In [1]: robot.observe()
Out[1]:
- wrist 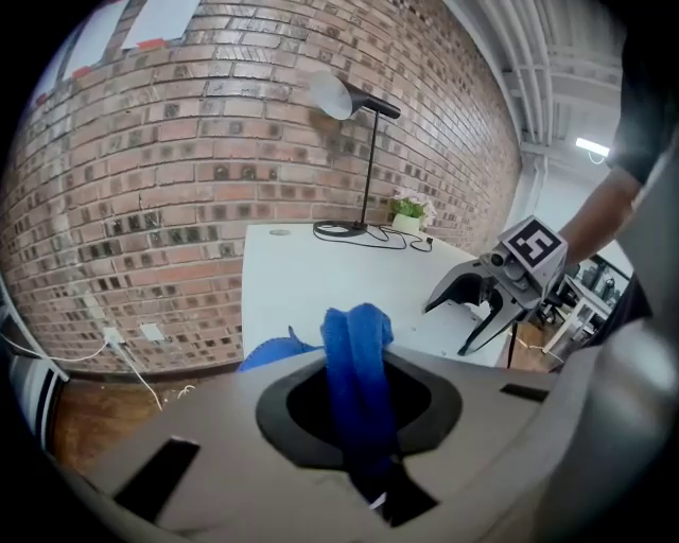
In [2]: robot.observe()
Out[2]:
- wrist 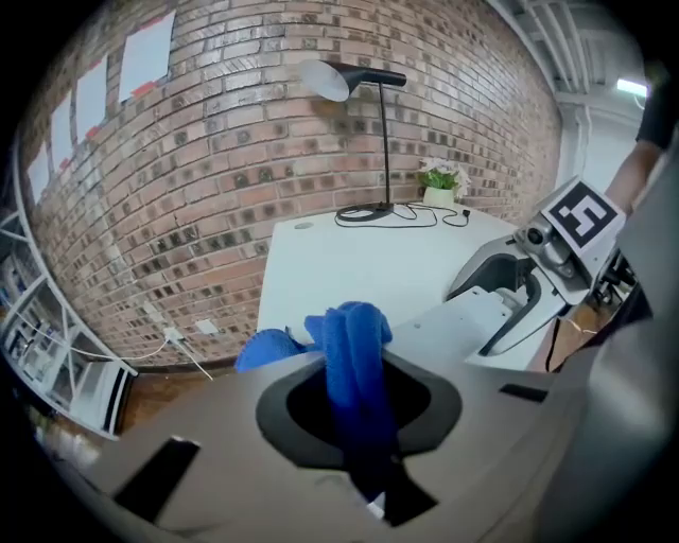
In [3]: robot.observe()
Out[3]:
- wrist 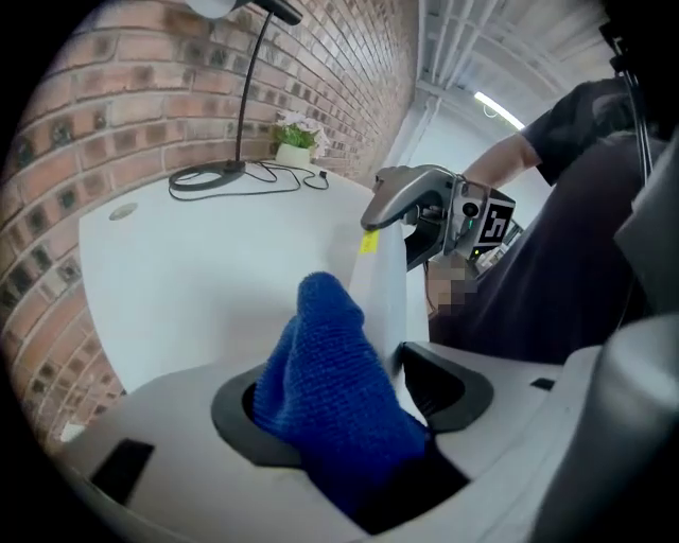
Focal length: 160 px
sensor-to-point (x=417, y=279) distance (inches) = 10.5
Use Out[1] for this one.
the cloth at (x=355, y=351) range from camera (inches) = 3.0
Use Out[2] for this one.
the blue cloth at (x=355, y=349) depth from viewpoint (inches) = 3.0
